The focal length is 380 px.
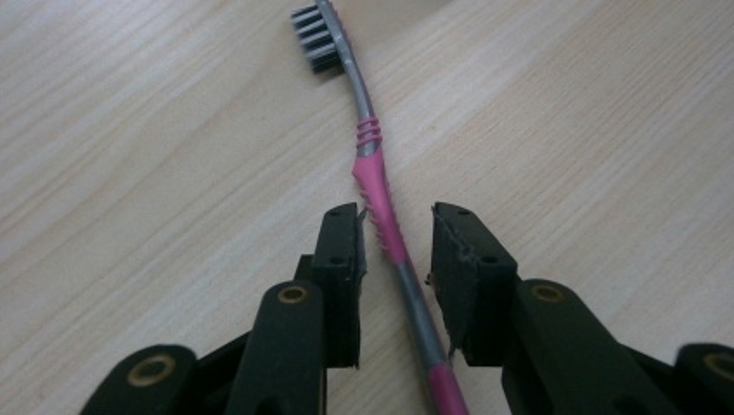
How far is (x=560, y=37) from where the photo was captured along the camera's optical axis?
14.6 centimetres

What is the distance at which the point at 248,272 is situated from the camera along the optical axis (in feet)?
0.42

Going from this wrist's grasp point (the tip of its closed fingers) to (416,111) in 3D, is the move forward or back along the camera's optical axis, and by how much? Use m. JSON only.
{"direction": "forward", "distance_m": 0.027}

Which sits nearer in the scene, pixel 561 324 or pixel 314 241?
pixel 561 324

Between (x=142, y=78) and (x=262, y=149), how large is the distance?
0.06 metres

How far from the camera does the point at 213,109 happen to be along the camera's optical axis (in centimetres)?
14.3

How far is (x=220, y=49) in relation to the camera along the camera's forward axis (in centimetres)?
15.0

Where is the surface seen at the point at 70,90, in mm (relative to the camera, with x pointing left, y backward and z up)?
(117, -147, 46)

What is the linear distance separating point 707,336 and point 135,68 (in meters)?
0.23

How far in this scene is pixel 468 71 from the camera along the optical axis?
0.14m

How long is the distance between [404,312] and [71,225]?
12.2 centimetres

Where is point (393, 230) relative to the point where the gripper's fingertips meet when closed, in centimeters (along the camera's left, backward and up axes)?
(0.1, -1.2, 0.0)

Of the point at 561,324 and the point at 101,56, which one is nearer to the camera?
the point at 561,324

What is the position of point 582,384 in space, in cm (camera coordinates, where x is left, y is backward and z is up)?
(-2.9, -5.0, -2.4)

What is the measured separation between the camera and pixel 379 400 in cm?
11.7

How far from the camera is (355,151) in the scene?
137mm

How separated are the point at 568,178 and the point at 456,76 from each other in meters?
0.06

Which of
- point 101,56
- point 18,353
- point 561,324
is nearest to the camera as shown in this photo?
point 561,324

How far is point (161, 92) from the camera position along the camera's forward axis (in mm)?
146

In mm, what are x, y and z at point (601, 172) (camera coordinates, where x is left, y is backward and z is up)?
(-83, -133, 13)

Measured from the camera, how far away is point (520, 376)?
0.07m

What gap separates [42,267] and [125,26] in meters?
0.10

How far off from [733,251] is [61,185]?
0.777ft

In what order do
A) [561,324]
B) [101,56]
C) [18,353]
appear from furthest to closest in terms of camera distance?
[101,56] → [18,353] → [561,324]

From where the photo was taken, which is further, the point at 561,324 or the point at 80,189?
the point at 80,189

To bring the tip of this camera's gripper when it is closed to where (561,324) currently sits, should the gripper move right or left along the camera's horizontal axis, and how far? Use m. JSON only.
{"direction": "right", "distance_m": 0.022}

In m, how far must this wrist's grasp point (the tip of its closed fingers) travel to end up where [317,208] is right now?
0.03
